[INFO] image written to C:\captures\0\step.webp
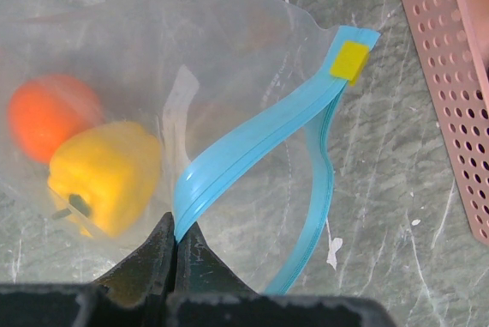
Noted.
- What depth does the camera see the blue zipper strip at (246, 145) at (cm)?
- I'd estimate 11.6 centimeters.
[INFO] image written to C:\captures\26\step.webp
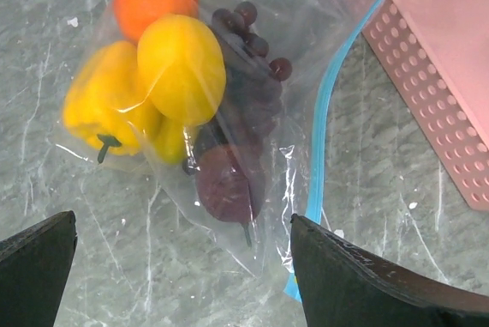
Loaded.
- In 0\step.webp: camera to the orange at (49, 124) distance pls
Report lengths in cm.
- About 27.5 centimeters from the camera.
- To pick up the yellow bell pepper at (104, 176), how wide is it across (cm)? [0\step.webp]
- It's about 7.7 centimeters across.
